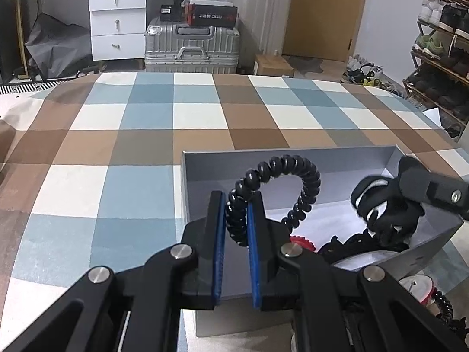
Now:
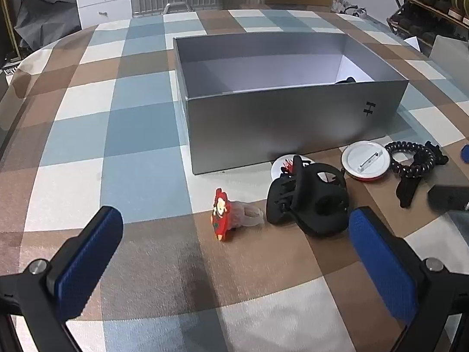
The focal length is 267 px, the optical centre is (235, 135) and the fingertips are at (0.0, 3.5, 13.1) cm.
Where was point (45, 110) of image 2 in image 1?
[22, 193]
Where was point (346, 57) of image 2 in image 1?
[388, 170]
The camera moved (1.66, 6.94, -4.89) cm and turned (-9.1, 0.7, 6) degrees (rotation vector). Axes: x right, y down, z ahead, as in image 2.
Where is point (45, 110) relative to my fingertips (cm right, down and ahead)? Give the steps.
Match in image 1: (22, 193)
Lens distortion: too large to triangulate
Depth ≈ 23.7 cm
Right of the camera ≈ -20.9 cm
Down from the camera ≈ -2.6 cm
From the fingertips = (right, down, depth) - fingertips = (-20.9, -2.6, 23.7) - (0.0, 3.5, 13.1) = (-20.9, -6.1, 10.6) cm
Would the fingertips close on that exact spot? no
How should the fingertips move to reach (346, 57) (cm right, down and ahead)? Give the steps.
Match in image 1: (388, 170)
Lens distortion: too large to triangulate
Depth ≈ 26.2 cm
Right of the camera ≈ 12.0 cm
Down from the camera ≈ -8.4 cm
From the fingertips = (right, down, depth) - fingertips = (12.0, -8.4, 26.2) - (0.0, 3.5, 13.1) = (12.0, -11.9, 13.1) cm
Would the fingertips close on that exact spot? no
